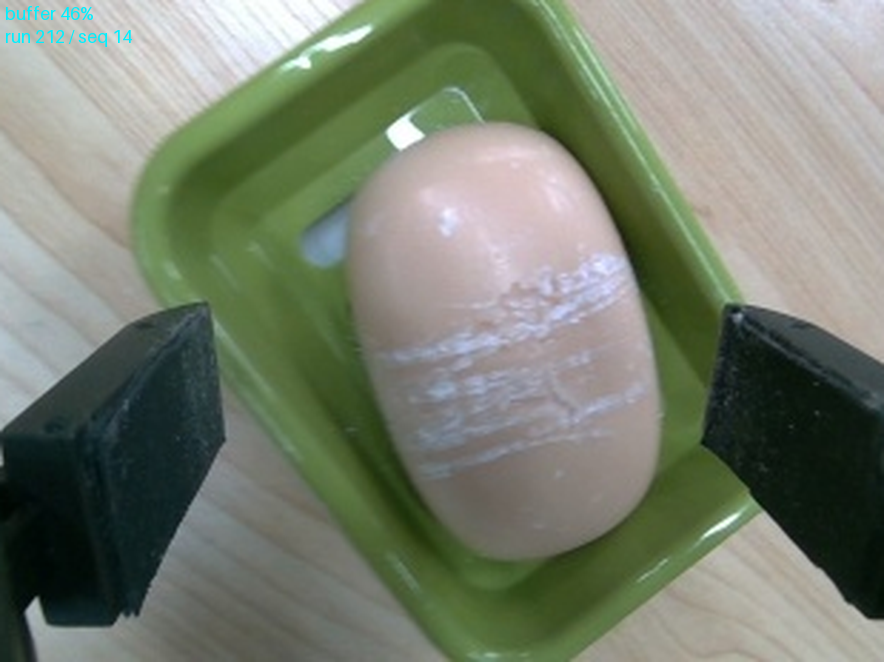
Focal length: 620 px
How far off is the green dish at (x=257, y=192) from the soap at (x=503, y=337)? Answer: 6.0 cm
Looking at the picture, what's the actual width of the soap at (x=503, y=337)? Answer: 5.7 cm
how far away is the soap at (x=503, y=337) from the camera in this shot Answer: 11.7 cm
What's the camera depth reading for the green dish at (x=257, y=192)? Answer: 13.1 cm
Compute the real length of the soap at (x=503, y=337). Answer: 9.0 cm
